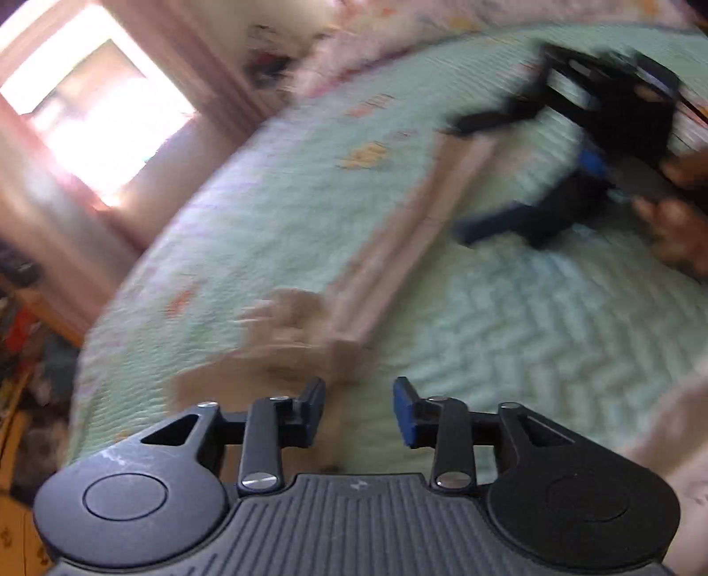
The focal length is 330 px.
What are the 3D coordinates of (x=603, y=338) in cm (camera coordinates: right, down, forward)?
(13.5, 1.8, 14.5)

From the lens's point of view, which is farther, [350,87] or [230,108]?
[230,108]

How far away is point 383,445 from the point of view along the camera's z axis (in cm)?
18.5

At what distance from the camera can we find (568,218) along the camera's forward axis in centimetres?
18.4

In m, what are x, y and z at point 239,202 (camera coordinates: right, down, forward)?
(-0.289, -0.252, 0.738)

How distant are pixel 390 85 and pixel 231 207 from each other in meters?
0.511

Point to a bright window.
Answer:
(102, 115)

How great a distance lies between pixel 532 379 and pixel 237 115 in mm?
2444

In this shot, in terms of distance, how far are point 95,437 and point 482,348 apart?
0.678 m

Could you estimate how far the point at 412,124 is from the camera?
1.509 feet

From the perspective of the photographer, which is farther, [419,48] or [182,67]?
[182,67]

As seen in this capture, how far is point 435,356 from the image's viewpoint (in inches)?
8.02

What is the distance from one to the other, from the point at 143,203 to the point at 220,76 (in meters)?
1.027

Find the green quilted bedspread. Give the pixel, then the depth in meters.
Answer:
[509,337], 0.181 meters

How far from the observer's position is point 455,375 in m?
0.187

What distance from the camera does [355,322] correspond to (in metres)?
0.251

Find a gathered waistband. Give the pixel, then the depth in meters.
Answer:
(292,328), 0.264 meters

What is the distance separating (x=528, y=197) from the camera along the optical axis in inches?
9.37

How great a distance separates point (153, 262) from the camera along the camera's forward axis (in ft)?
3.277

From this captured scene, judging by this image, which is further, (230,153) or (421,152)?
(230,153)
